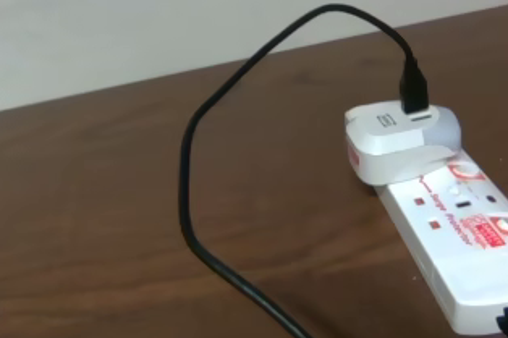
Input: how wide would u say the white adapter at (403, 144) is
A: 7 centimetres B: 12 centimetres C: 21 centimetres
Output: A
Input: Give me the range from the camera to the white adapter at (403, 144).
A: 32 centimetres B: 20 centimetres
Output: A
